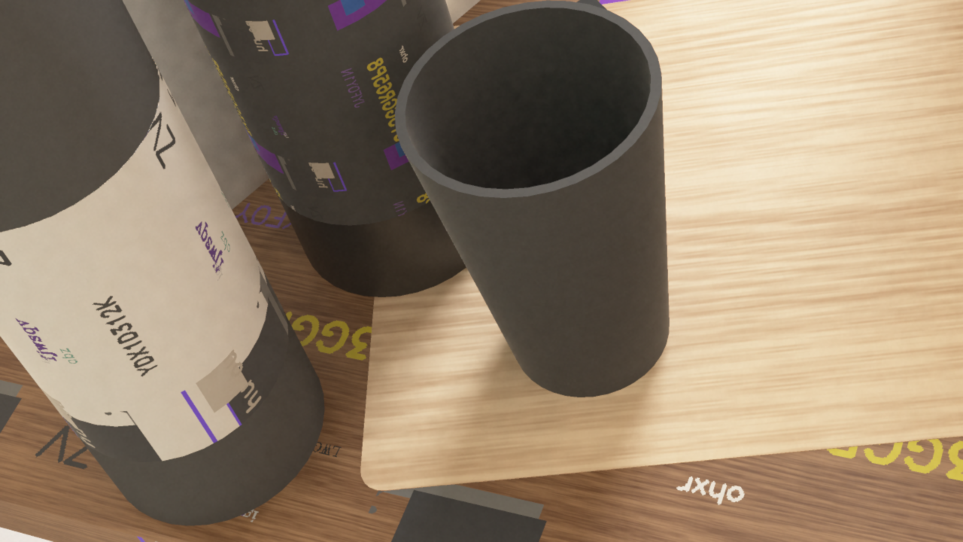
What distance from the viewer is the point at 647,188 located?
433mm

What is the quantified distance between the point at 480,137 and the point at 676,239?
9.3 centimetres

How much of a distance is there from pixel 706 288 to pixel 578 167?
0.206 ft

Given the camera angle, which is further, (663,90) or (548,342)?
(663,90)

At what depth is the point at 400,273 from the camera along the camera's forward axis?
0.535 m

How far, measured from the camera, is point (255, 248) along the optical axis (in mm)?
574

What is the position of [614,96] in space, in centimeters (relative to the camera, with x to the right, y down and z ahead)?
(4.0, -5.2, 46.5)

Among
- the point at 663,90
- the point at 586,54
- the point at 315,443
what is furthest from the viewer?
the point at 663,90

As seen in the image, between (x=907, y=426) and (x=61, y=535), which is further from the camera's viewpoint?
(x=61, y=535)

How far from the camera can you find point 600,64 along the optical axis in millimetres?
459

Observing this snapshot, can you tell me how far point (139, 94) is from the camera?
39.5 cm

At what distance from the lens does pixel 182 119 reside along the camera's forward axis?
1.399 feet

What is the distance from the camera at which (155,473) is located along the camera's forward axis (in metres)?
0.479

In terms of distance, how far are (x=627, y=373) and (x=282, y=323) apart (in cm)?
11.0

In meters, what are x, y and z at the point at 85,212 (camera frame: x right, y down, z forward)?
(-0.100, -0.015, 0.392)

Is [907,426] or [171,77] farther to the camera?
[171,77]

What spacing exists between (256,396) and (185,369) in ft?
0.111

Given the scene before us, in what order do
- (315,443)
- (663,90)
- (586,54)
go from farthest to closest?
(663,90), (315,443), (586,54)

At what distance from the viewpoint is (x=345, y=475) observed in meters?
0.503

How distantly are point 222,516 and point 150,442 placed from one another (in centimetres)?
4.8

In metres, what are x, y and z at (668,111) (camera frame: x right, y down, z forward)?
(0.069, -0.058, 0.571)

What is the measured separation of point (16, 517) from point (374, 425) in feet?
0.435

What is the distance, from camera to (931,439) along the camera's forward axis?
1.529 ft
